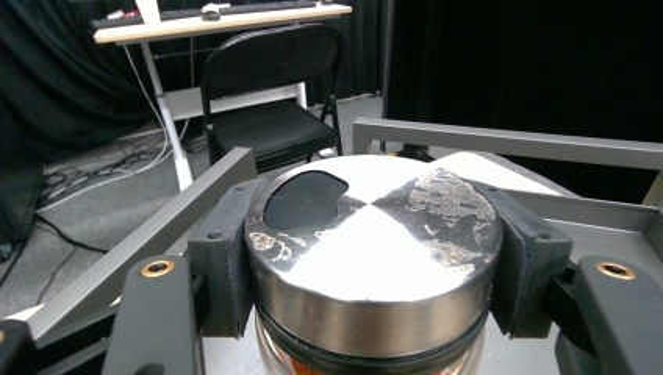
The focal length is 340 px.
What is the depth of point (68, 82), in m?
1.77
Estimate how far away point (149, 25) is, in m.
1.42
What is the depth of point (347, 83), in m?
2.53
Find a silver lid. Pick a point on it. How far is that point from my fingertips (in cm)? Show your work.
Where the fingertips would meet: at (360, 210), depth ≈ 11.4 cm
Silver lid: at (374, 277), depth ≈ 6.4 cm
Forward = object depth - fingertip depth = 6.4 - 11.4 = -5.0 cm
Right of the fingertips ≈ -0.1 cm
Down from the fingertips ≈ 0.9 cm
Total distance = sqrt(forward^2 + right^2 + down^2) = sqrt((-5.0)^2 + (-0.1)^2 + 0.9^2) = 5.1 cm
